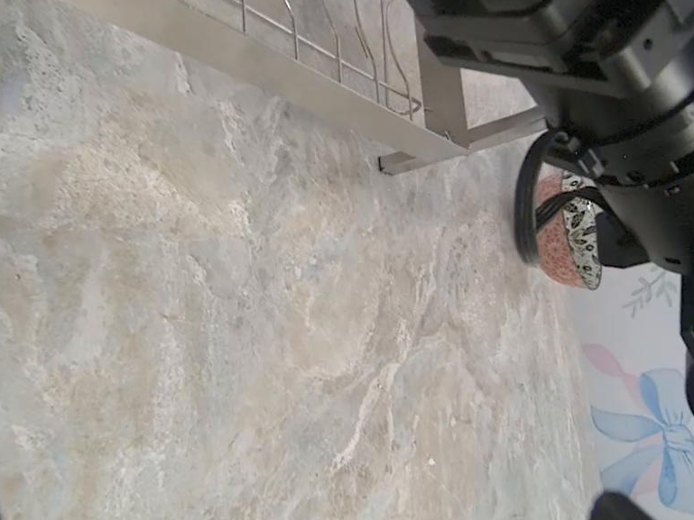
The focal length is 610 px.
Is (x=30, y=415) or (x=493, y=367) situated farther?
(x=493, y=367)

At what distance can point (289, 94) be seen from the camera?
0.29m

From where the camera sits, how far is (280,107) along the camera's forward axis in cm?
35.3

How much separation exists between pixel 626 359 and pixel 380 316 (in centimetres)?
48.1

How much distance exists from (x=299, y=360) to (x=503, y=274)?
0.31 m

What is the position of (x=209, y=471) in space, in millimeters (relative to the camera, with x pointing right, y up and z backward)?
(-63, -87, -282)

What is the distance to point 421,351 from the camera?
44.9cm

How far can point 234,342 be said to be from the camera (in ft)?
0.99

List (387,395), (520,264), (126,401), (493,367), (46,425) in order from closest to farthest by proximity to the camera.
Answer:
(46,425), (126,401), (387,395), (493,367), (520,264)

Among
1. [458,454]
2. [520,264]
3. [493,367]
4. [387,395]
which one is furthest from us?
[520,264]

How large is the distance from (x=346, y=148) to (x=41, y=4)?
21.5cm

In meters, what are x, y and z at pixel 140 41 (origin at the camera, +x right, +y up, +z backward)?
(-0.099, 0.098, -0.273)

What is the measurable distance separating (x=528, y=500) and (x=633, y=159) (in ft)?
1.38

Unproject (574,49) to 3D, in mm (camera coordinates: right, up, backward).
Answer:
(60, 53, -161)

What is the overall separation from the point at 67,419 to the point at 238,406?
0.290 feet

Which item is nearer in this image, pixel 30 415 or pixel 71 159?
pixel 30 415

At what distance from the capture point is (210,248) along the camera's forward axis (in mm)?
296

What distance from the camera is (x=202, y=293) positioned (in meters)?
0.29

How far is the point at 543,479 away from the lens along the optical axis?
1.957 feet

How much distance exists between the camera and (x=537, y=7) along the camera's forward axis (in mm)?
154

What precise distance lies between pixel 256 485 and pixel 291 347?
66 millimetres

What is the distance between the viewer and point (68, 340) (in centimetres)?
23.2

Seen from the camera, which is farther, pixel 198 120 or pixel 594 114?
pixel 198 120
